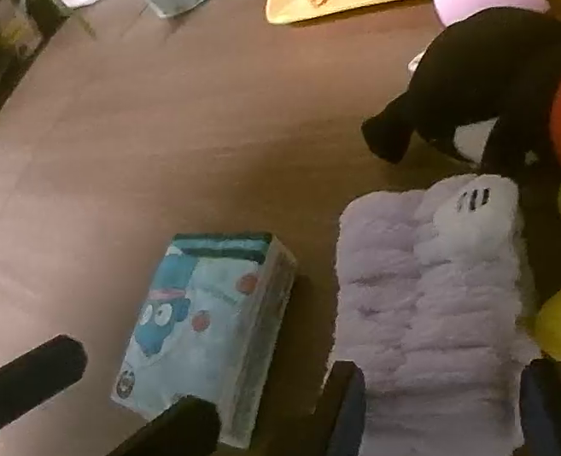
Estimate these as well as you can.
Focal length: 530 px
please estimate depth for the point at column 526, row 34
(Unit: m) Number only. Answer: 0.142
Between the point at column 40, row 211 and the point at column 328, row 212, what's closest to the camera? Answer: point at column 328, row 212
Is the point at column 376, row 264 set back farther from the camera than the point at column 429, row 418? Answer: Yes
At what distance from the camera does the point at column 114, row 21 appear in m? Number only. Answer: 0.535
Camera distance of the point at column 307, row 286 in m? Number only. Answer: 0.196
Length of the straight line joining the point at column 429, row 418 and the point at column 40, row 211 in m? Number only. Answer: 0.329
